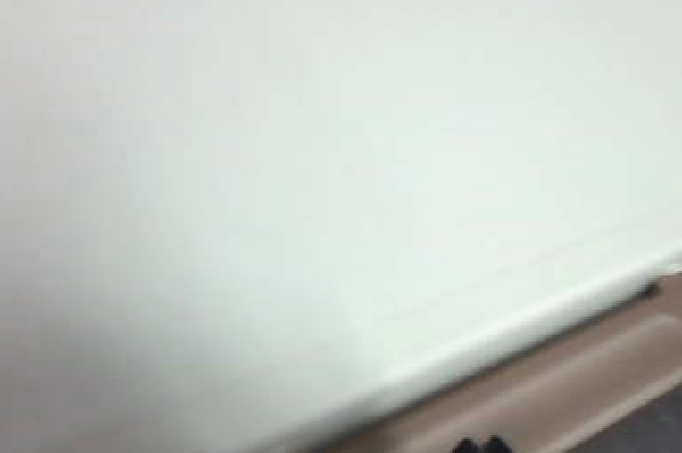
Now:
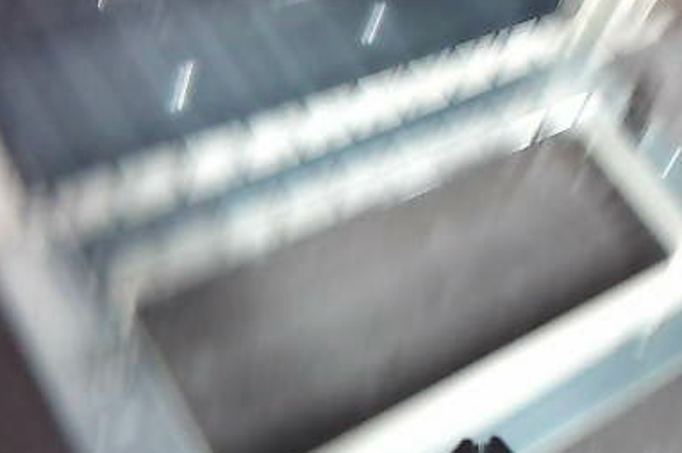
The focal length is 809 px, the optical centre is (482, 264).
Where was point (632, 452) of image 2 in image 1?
out of view
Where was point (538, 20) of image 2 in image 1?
hidden
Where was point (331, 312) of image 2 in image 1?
out of view
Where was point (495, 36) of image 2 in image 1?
hidden
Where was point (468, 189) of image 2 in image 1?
out of view
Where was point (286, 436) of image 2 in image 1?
out of view
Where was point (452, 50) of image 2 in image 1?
hidden
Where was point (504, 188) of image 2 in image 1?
out of view
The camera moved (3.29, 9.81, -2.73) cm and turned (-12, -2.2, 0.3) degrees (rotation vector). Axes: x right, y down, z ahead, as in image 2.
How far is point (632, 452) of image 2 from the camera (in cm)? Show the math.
Same point in image 1: out of view, so can't triangulate
Depth ≈ 37.1 cm
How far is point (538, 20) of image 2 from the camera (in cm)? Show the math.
Same point in image 1: hidden, so can't triangulate
Depth ≈ 38.0 cm
